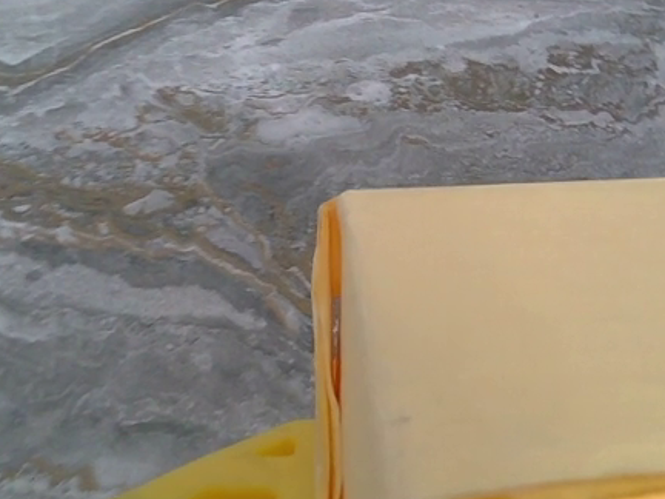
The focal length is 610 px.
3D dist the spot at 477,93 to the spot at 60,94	0.160 m
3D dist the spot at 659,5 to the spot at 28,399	0.302 m
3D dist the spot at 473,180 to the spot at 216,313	0.103 m
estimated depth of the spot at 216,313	0.187 m
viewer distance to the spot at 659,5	0.274 m
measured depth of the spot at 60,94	0.220 m
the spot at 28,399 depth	0.170 m
